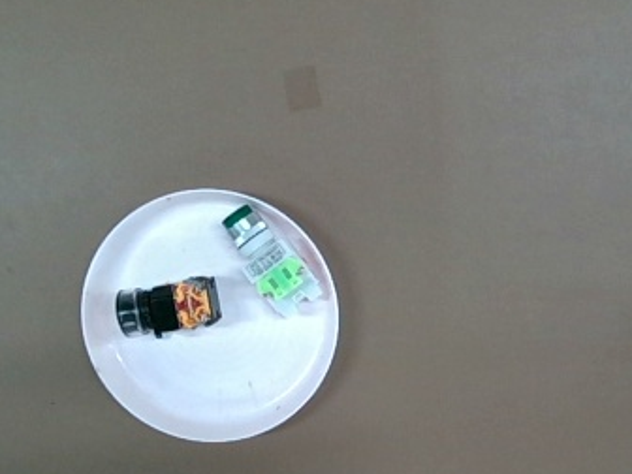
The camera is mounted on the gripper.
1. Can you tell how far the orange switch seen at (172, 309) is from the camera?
0.527 meters
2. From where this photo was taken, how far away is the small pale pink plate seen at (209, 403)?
0.557 meters
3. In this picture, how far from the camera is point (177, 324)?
0.527 meters
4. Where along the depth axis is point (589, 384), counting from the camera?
0.526 meters
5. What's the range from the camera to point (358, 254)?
0.542 meters
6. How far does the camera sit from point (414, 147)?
0.534 meters
